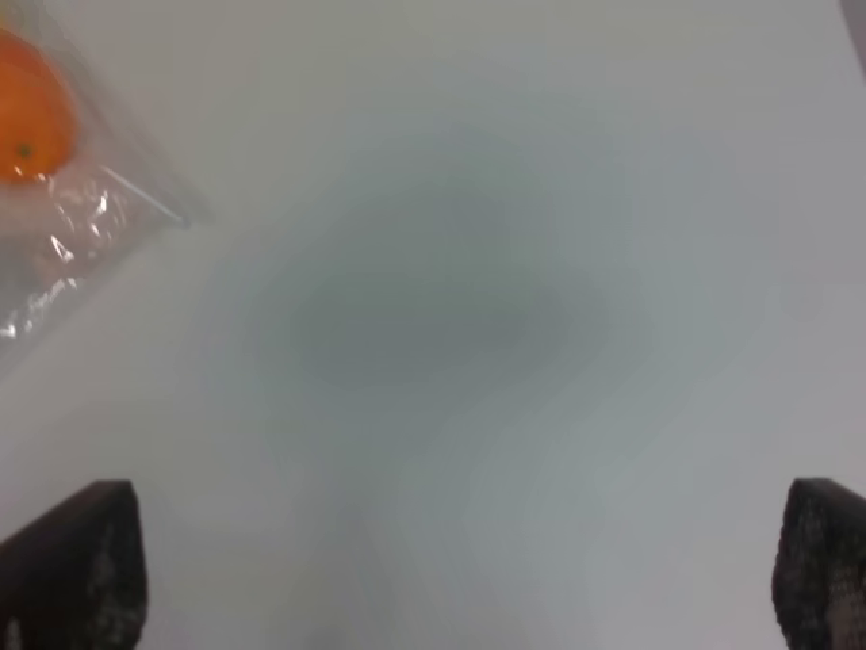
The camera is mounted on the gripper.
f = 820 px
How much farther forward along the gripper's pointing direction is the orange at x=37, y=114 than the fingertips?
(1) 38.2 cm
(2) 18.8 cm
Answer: (1) 38.2 cm
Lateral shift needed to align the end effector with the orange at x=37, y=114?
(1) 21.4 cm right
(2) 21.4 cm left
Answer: (2) 21.4 cm left
